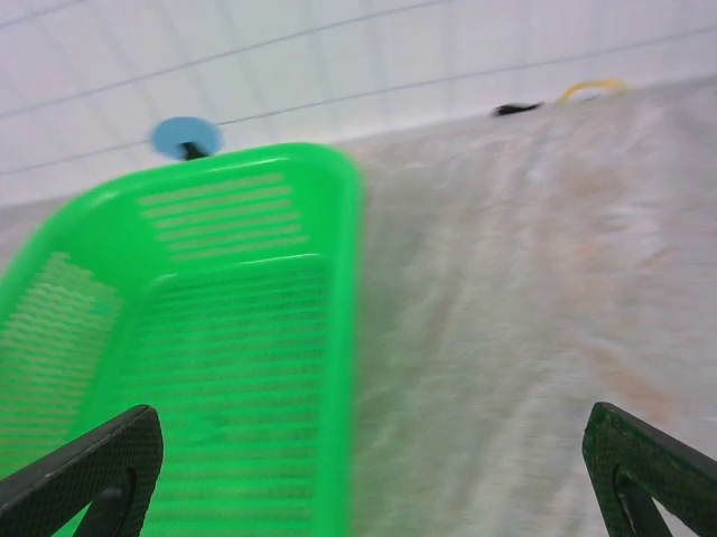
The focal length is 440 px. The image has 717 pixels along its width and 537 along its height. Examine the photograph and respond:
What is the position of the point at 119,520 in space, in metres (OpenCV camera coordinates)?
(-0.046, 0.047, 0.081)

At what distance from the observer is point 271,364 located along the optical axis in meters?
0.329

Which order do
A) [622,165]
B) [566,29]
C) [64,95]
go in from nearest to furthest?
[622,165] → [566,29] → [64,95]

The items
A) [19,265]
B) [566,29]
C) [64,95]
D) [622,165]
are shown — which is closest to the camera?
[19,265]

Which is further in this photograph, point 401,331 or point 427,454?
point 401,331

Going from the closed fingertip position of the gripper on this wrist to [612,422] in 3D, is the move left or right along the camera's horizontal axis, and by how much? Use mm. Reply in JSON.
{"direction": "right", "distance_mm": 46}

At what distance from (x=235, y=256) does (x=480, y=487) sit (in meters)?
0.274

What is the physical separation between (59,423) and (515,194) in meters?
0.407

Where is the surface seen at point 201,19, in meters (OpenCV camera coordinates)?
(-0.160, -0.247, 0.430)

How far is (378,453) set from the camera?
10.75 inches

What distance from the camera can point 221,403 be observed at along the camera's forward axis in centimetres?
31.7

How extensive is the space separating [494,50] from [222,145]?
1.086 ft

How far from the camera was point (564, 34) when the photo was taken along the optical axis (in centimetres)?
43.2

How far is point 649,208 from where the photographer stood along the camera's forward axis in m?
0.344

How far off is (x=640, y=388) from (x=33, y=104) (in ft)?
2.151

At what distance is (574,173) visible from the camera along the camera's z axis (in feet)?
1.269

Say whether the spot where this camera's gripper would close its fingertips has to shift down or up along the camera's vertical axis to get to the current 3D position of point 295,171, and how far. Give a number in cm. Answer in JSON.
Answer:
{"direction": "up", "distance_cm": 11.0}

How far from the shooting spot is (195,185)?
0.352 metres

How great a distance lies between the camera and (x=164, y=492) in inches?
11.22

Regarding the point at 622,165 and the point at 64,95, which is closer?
the point at 622,165

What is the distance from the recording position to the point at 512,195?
0.387 metres

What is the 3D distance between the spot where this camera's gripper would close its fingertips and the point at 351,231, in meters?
0.178

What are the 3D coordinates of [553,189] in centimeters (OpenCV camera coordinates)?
(16.7, -6.9, 38.1)

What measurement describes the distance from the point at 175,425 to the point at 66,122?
41.7cm

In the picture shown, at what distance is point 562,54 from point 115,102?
19.43 inches

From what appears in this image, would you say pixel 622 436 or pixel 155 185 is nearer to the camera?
pixel 622 436

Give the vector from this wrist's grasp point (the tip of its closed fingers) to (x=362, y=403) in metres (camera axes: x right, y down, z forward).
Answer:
(-0.002, 0.056, 0.201)
